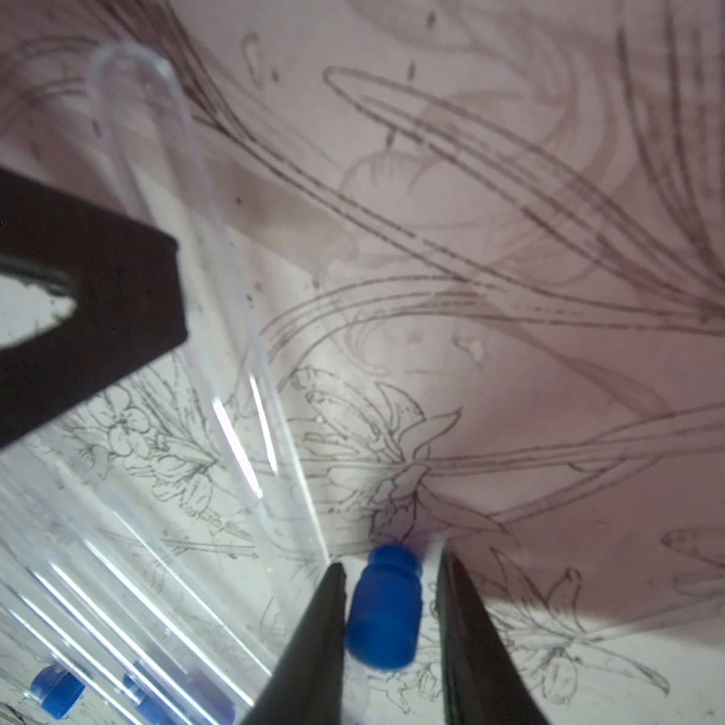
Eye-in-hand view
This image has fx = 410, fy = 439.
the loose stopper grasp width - 0.6 in
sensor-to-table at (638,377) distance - 2.5 in
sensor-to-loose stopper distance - 3.2 in
